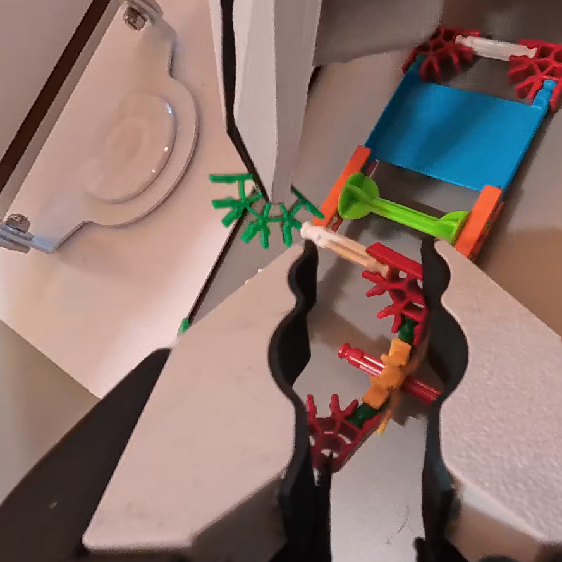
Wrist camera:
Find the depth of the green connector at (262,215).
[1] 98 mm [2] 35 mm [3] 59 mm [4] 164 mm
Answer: [4] 164 mm
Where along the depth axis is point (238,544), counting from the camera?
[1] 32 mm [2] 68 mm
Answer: [2] 68 mm
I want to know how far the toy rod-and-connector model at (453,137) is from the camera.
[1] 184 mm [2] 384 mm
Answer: [1] 184 mm
